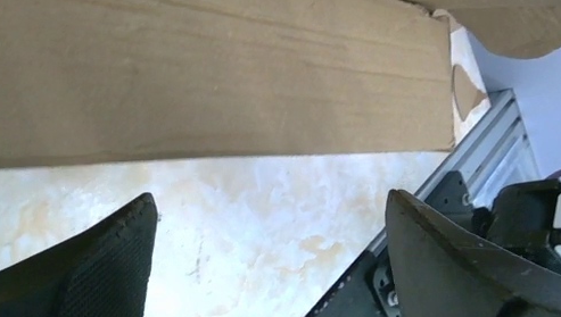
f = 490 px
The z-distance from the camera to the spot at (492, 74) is 70.2 centimeters.
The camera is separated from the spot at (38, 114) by 9.8 centimeters.
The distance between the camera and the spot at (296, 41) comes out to 15.1 centimeters.
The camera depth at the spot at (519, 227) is 40.3 centimeters.
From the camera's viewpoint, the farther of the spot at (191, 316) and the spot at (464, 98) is the spot at (464, 98).
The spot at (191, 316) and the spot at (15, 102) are 26.2 centimeters apart.
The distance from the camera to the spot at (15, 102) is 9.5 centimeters.
